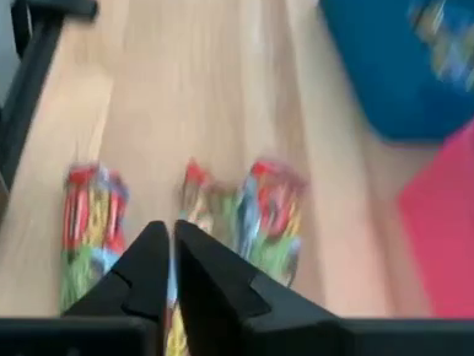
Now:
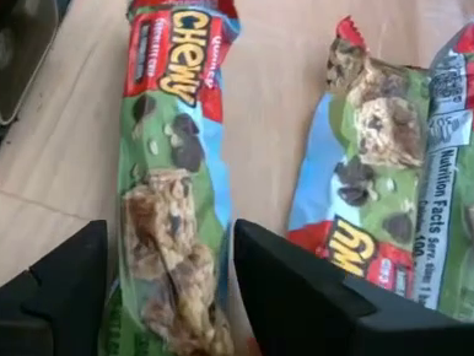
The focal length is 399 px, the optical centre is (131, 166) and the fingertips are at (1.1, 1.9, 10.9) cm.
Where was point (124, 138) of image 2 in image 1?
[64, 274]
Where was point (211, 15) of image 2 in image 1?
[111, 190]
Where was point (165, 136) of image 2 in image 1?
[85, 272]
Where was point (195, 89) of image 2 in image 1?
[103, 238]
